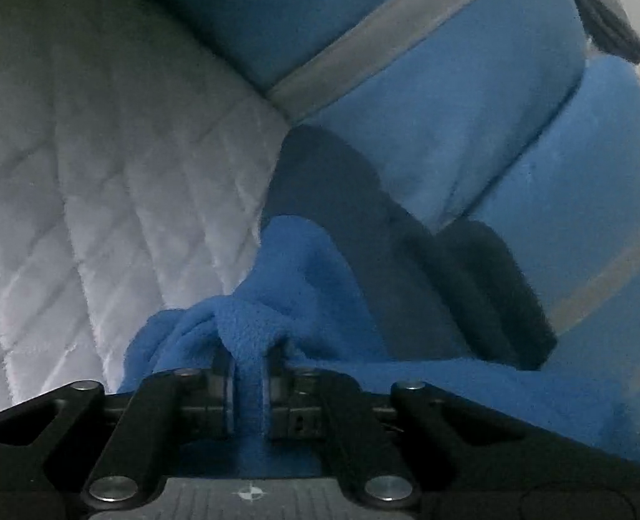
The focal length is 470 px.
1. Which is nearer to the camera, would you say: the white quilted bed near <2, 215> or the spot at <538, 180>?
The white quilted bed near <2, 215> sits closer.
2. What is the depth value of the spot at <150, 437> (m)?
I'd estimate 0.072 m.
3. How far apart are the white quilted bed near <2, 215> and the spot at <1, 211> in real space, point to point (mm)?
My estimate is 2 mm.
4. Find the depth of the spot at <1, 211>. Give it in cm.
Looks like 16.5 cm.
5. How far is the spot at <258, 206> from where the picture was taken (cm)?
I'd estimate 31.3 cm.
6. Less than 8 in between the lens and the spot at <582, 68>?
No.
